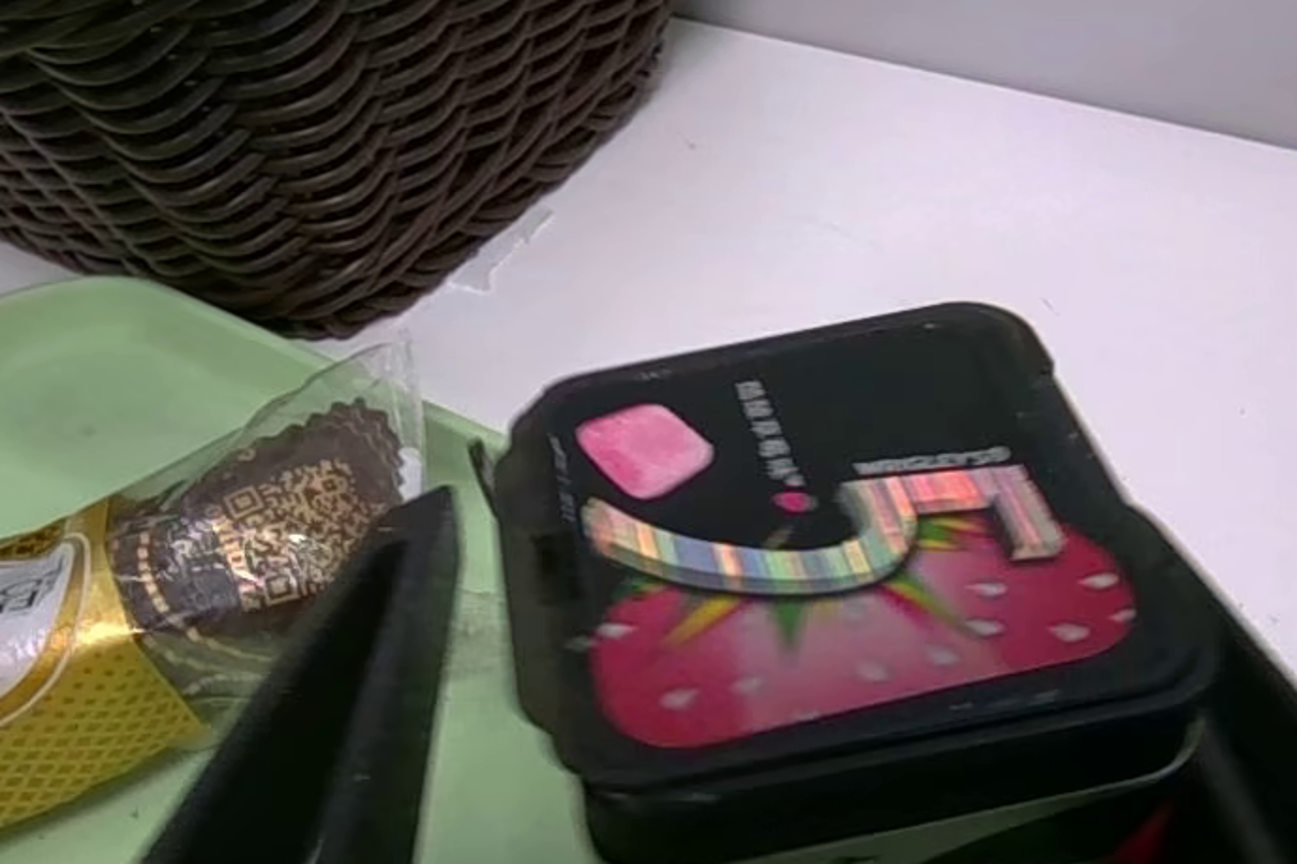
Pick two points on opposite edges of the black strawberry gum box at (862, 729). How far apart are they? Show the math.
Real span ~ 4.1 cm
Edges: (584, 791), (1215, 652)
Span in the image = sqrt((1215 - 584)**2 + (791 - 652)**2) = 646 px
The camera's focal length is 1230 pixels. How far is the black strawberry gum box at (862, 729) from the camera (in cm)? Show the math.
Distance = focal length * real span / span in the image = 1230 * 4.1 / 646 = 7.8 cm
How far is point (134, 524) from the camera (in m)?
0.163
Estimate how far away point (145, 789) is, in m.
0.177
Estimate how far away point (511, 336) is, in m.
0.246
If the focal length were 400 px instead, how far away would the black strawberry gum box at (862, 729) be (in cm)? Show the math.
Distance = focal length * real span / span in the image = 400 * 4.1 / 646 = 2.5 cm
